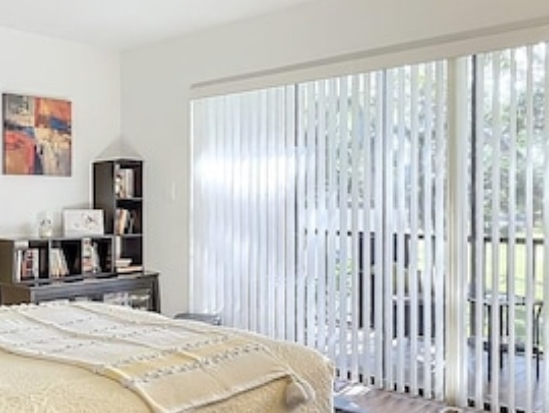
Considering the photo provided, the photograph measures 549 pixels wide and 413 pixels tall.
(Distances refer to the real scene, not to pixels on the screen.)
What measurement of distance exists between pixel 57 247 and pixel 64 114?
1130 mm

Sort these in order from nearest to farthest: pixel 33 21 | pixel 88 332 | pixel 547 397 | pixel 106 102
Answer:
pixel 88 332, pixel 547 397, pixel 33 21, pixel 106 102

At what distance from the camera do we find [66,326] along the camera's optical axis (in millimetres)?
2308

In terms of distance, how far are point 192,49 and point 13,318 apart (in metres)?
3.21

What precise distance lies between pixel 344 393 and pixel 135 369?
2.56 m

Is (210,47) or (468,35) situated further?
(210,47)

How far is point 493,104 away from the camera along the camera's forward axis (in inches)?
151

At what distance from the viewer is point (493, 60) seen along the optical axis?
3858 mm

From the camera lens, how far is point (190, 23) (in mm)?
4876

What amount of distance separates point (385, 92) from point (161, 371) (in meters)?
2.89

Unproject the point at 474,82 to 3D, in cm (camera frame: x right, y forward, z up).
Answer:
(111, 392, 70)

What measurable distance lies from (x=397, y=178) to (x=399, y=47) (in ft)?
2.58

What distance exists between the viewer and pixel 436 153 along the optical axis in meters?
3.98

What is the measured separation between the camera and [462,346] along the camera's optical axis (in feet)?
12.8

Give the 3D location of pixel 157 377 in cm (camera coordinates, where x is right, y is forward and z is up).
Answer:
(-33, 171, -48)

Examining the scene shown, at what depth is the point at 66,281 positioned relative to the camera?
4.61 meters

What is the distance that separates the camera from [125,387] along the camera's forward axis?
5.32ft

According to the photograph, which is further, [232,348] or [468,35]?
[468,35]

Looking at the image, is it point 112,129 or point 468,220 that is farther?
point 112,129

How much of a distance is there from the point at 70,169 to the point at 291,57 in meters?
2.06

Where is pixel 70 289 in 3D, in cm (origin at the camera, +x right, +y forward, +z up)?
(-157, 460, -64)

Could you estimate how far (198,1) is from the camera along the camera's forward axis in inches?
171

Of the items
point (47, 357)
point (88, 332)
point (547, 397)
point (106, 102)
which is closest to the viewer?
point (47, 357)
